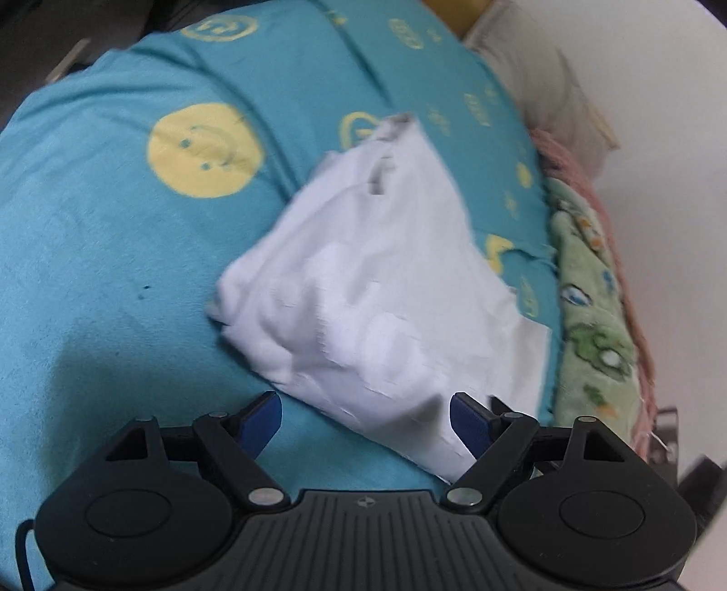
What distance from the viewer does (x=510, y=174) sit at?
0.581 metres

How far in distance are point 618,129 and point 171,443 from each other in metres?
1.506

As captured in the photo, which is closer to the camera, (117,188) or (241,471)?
(241,471)

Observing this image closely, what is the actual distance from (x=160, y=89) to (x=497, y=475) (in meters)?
0.251

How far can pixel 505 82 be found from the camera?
0.710 m

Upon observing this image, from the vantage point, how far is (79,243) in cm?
11.4

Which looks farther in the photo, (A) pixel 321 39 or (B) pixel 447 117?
(B) pixel 447 117

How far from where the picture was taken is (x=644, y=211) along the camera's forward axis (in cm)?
92.0

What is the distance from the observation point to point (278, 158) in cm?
19.2

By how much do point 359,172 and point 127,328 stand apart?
0.161 metres

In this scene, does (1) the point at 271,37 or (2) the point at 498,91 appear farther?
(2) the point at 498,91

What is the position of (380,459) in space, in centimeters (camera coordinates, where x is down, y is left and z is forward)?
(9.3, -0.9, 20.7)

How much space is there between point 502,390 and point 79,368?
318mm

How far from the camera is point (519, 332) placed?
0.331 m

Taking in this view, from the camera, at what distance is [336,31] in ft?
0.977

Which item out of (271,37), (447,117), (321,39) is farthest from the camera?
(447,117)

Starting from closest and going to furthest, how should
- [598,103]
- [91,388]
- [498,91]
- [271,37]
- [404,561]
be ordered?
[404,561], [91,388], [271,37], [498,91], [598,103]

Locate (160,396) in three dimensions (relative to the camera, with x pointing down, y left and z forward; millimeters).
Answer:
(36, 92, 129)

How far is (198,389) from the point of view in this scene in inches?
5.62

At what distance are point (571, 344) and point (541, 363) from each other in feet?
1.013

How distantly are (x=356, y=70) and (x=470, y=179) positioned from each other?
213mm

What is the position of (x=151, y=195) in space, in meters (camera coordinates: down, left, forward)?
(-0.062, 0.110, 0.141)

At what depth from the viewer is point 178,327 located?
0.463ft
